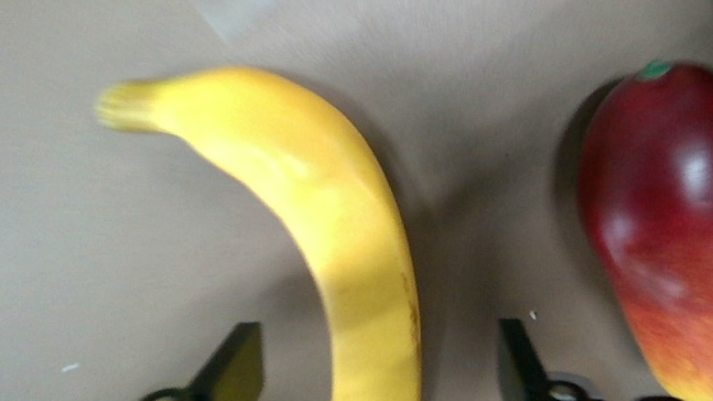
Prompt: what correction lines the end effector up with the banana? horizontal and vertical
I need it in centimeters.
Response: left by 1.2, up by 4.0

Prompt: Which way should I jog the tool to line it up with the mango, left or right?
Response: right

